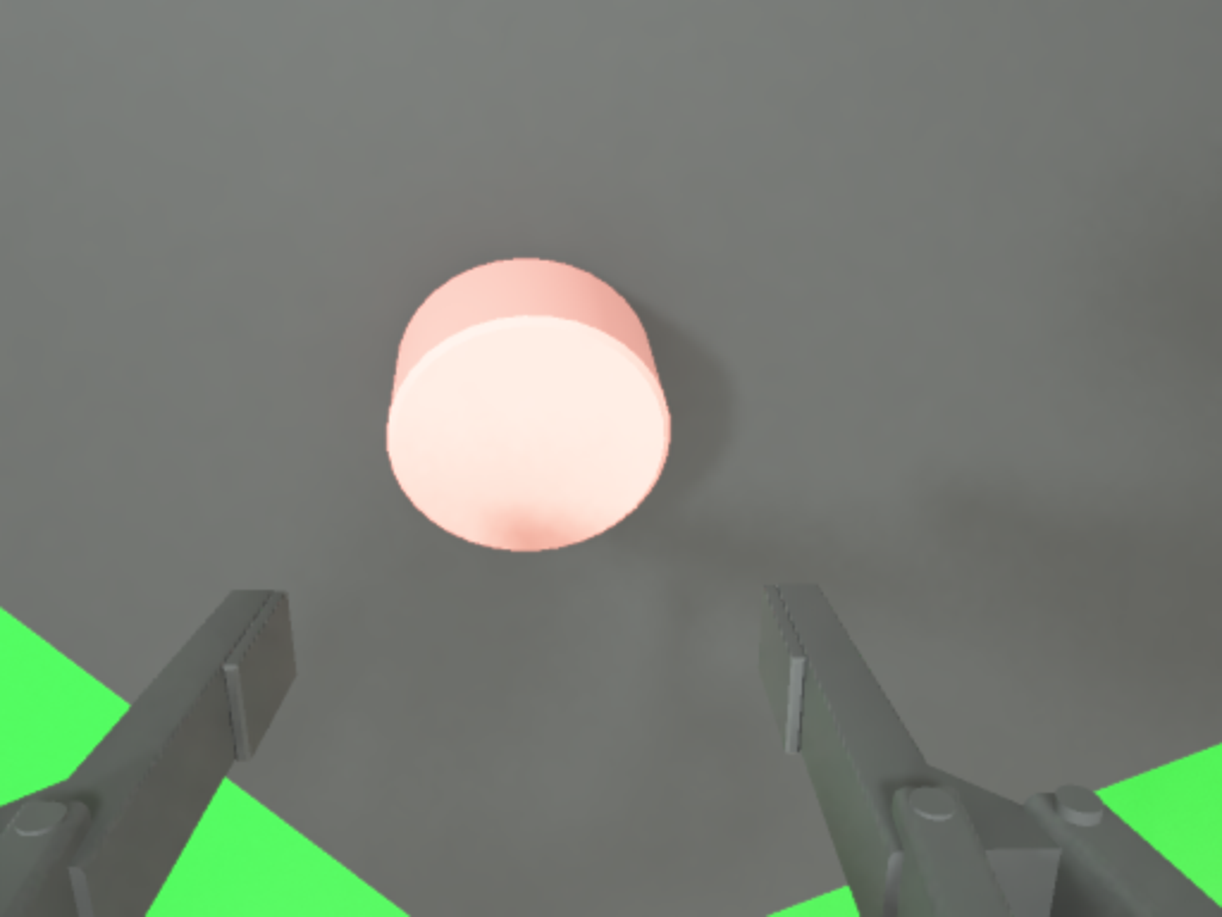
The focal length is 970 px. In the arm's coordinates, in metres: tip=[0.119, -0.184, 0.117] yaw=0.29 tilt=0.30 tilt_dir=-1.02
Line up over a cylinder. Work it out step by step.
Cylinder: at (526, 407)
Spot straight below the gripper: (517, 429)
Error right in the picture ≈ 0.003 m
Error up in the picture ≈ 0.005 m
Picture right, in the arm's axes = (cos(yaw), sin(yaw)) = (cos(0.29), sin(0.29)) = (0.958, 0.286)
Picture up, in the arm's axes = (-sin(yaw), cos(yaw)) = (-0.286, 0.958)
Move = error right × picture right + error up × picture up = 0.003 × (0.958, 0.286) + 0.005 × (-0.286, 0.958) = (0.001, 0.006) m
Target = tip + move = (0.119, -0.184) + (0.001, 0.006) = (0.120, -0.178) m
Distance to move = √(0.001² + 0.006²) = 0.006 m
Lined up already (within 0.02 m)? 0.006 < 0.02, so yes
